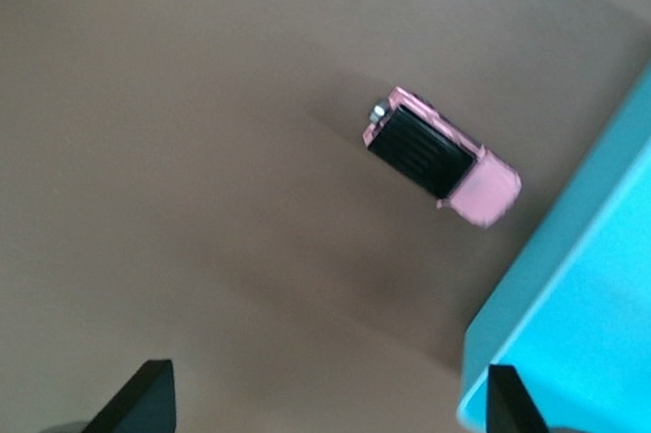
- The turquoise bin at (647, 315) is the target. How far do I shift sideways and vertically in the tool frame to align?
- Move 25.3 cm right and 8.8 cm down.
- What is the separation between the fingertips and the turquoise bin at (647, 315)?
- Looks like 38.9 cm.
